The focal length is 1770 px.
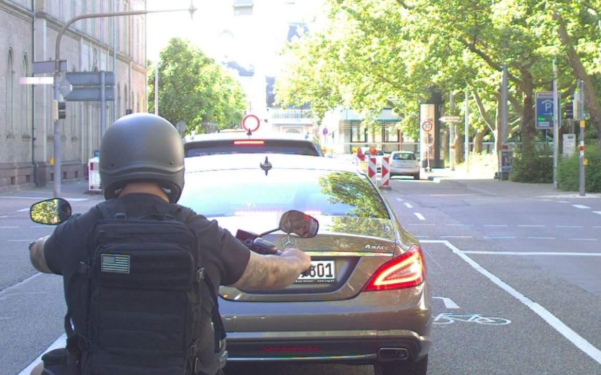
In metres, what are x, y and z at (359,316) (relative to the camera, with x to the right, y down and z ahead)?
(0.32, 0.70, 9.63)

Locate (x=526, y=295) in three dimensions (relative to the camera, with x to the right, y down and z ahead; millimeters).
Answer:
(2258, 1080, 17676)

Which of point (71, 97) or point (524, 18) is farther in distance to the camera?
point (71, 97)

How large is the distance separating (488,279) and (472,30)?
60.6 meters

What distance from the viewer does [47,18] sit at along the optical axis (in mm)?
60015

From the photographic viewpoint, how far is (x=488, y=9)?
7182 centimetres

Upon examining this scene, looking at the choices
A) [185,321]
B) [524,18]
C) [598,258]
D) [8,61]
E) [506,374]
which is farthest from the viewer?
[524,18]

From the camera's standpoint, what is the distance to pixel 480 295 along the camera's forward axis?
17624 millimetres

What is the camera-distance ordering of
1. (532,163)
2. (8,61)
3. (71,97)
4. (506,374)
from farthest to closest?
1. (532,163)
2. (71,97)
3. (8,61)
4. (506,374)

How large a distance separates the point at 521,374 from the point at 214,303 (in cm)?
692

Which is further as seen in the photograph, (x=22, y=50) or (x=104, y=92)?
(x=104, y=92)

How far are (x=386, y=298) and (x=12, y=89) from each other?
45.2 metres

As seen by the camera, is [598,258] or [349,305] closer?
[349,305]

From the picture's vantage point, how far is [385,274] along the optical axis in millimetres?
9740

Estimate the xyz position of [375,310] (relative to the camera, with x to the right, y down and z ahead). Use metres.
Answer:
(0.41, 0.67, 9.68)

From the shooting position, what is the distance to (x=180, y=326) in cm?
492

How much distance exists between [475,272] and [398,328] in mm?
11026

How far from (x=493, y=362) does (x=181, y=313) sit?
7656 millimetres

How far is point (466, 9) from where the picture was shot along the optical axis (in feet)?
228

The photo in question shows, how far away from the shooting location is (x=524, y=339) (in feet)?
45.1

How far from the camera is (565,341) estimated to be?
1365 cm

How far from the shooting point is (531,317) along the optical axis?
1544 centimetres

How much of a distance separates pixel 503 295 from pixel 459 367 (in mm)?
5793
